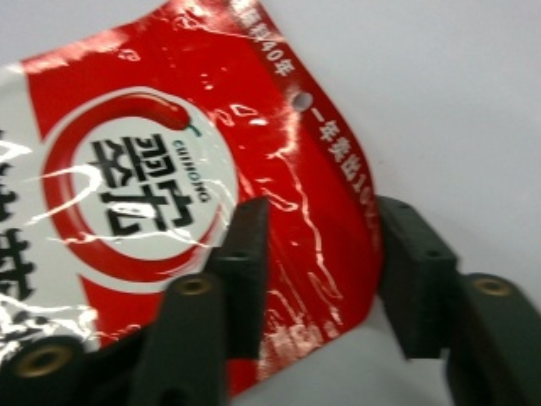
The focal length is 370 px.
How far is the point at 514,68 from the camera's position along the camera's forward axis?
0.151 meters

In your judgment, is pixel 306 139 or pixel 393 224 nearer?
pixel 393 224

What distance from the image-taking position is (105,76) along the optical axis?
0.152 metres

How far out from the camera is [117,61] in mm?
156

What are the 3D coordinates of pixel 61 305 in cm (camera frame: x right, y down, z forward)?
(-6.0, 3.0, 10.9)

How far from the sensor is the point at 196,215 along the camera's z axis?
12.1 centimetres

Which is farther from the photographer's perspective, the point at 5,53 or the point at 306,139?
the point at 5,53

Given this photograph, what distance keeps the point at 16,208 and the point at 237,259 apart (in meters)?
0.093

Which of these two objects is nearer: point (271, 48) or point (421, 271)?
point (421, 271)

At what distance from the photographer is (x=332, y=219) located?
0.114 m

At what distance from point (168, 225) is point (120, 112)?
0.053 metres

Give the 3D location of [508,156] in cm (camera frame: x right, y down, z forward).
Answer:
(8.8, -1.7, 13.1)

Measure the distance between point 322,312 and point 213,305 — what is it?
0.051 metres

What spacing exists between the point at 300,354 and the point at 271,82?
96mm

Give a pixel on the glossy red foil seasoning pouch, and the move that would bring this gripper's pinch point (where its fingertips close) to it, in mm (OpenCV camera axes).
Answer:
[161,210], offset (-50, -4, 11)

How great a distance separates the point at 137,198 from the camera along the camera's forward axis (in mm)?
125

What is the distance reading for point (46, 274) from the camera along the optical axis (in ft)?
0.371

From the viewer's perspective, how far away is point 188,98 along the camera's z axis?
14.3cm
